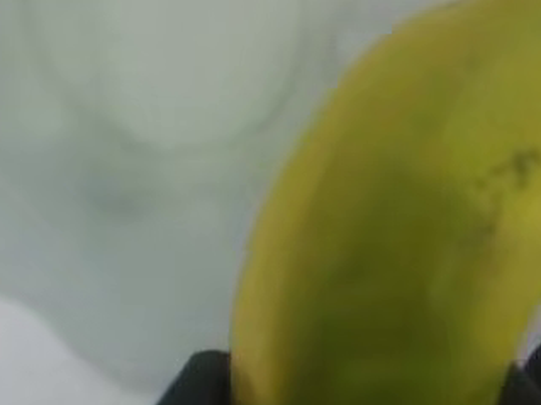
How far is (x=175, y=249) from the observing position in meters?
0.28

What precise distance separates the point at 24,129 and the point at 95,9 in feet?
0.14

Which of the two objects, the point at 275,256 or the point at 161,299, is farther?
the point at 161,299

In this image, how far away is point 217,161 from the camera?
28.1 cm

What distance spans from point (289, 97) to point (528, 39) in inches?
7.99

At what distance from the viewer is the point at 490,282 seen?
8.9 cm

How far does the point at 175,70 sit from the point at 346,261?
19.8cm

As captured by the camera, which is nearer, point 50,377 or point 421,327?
point 421,327

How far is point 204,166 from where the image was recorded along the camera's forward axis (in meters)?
0.28

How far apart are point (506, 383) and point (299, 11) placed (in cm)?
21.0

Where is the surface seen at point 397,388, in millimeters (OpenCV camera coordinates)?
(13, 20, 88)

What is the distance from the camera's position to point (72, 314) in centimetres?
26.2

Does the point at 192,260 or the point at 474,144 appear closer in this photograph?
the point at 474,144

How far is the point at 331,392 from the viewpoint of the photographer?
0.09 meters

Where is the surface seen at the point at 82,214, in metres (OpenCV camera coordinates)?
(-0.058, 0.004, 0.263)

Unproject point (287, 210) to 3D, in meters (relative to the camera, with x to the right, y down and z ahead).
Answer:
(0.002, 0.001, 0.098)

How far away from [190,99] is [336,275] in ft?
0.65

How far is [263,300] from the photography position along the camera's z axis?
0.319 ft

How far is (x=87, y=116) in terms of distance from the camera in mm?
265

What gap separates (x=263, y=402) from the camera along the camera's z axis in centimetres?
9.4

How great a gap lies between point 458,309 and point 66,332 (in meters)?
0.19
